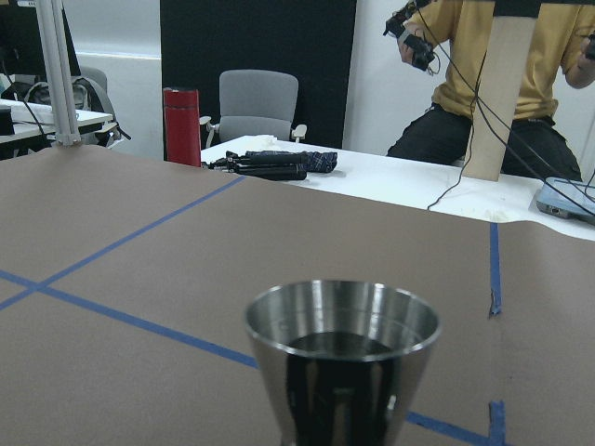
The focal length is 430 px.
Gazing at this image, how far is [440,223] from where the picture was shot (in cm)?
60.0

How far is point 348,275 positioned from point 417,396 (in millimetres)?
170

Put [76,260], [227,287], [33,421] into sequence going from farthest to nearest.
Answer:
[76,260]
[227,287]
[33,421]

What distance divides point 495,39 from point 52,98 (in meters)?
0.996

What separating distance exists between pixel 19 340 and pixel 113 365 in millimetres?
87

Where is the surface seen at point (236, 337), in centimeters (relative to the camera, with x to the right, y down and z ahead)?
(-5.1, 9.3, 35.6)

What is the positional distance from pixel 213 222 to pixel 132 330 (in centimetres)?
22.8

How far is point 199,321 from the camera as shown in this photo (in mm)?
373

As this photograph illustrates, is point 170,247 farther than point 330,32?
No

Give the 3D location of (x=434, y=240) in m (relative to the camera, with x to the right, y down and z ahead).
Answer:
(0.174, 0.019, 0.552)

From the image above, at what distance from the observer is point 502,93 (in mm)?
1083

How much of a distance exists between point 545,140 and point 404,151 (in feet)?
1.424

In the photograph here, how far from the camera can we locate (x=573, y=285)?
18.24 inches

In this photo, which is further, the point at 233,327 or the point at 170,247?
the point at 170,247

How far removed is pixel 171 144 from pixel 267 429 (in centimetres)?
66.0

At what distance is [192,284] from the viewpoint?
427 mm

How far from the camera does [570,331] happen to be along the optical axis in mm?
388

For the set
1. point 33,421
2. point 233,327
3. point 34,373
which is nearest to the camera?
point 33,421

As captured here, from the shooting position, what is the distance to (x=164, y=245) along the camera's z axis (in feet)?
1.633

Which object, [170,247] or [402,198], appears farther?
[402,198]

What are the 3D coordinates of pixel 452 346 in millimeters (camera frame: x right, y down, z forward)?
(129, 101, 360)

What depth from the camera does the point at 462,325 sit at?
387 mm

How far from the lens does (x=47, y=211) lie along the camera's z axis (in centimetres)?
57.2
